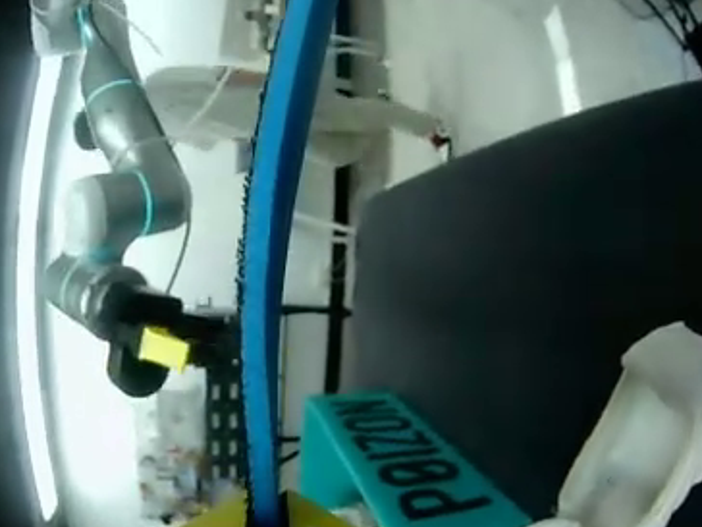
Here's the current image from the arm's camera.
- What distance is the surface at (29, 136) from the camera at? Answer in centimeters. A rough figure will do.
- 218 cm
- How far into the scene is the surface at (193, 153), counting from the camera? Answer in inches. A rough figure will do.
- 112 in
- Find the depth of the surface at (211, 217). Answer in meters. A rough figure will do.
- 2.88 m
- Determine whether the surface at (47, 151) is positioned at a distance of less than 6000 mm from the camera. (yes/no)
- yes
